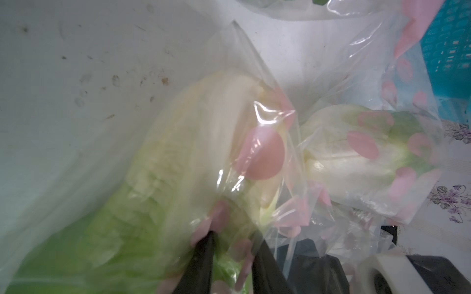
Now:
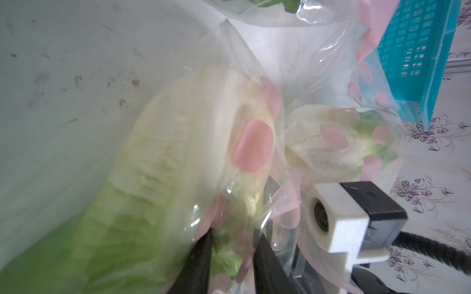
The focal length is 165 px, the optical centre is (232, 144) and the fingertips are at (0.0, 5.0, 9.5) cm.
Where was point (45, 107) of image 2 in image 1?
[88, 105]
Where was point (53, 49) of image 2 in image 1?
[95, 50]
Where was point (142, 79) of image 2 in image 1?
[170, 77]
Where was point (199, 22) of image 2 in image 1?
[222, 20]
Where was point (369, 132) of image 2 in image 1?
[404, 140]
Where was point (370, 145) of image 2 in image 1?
[404, 154]
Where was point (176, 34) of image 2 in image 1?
[203, 31]
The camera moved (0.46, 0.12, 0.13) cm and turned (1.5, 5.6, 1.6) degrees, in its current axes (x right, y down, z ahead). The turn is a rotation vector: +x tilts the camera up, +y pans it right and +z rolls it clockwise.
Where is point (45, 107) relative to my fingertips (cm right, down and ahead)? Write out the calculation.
In image 1: (88, 105)
Lens distortion: small
Without the rotation = (88, 105) rotated by (-1.5, -5.6, -1.6) degrees = (57, 111)
Disparity in x = 57 − 45 = 12 px
Pixels from centre = 57 − 232 = -175 px
Depth = (focal length × move right − pixels from centre × move ahead) / disparity = (165 × 0.46 − (-175) × 0.13) / 12 = (75.9 − (-22.75)) / 12 = 98.65 / 12 = 8.2 cm
Right of the camera = (x − centre x) × depth / focal length = (45 − 232) × 8.2 / 165 = -9.3 cm
Down from the camera = (y − centre y) × depth / focal length = (107 − 144) × 8.2 / 165 = -1.8 cm
Offset = (right, down, depth) − fingertips = (-9.3, -1.8, 8.2) − (0.0, 5.0, 9.5) = (-9.3, -6.8, -1.3) cm
If I closed now, would that point be between the fingertips? no
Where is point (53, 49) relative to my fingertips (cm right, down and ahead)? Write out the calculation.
In image 1: (95, 50)
Lens distortion: small
Without the rotation = (95, 50) rotated by (-1.5, -5.6, -1.6) degrees = (65, 52)
Disparity in x = 65 − 53 = 12 px
Pixels from centre = 65 − 232 = -167 px
Depth = (focal length × move right − pixels from centre × move ahead) / disparity = (165 × 0.46 − (-167) × 0.13) / 12 = (75.9 − (-21.71)) / 12 = 97.61 / 12 = 8.1 cm
Right of the camera ≈ -8.9 cm
Down from the camera ≈ -4.4 cm
Offset = (right, down, depth) − fingertips = (-8.9, -4.4, 8.1) − (0.0, 5.0, 9.5) = (-8.9, -9.4, -1.4) cm
If I closed now, would that point be between the fingertips? no
